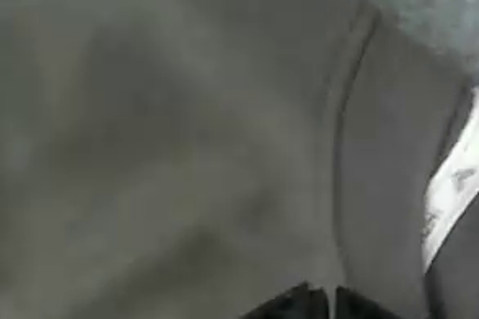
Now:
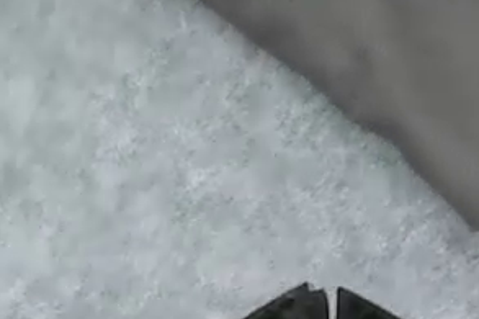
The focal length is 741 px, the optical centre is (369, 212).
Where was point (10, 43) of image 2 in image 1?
out of view
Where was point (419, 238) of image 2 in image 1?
out of view
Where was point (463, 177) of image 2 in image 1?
out of view
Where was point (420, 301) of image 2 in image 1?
out of view
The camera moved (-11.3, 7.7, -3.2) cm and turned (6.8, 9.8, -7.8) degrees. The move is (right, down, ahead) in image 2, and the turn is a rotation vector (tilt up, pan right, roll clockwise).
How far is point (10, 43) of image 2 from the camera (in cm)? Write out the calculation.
Match in image 1: out of view, so can't triangulate
Depth ≈ 20.0 cm
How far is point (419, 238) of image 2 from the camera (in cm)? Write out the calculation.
Match in image 1: out of view, so can't triangulate
Depth ≈ 22.7 cm
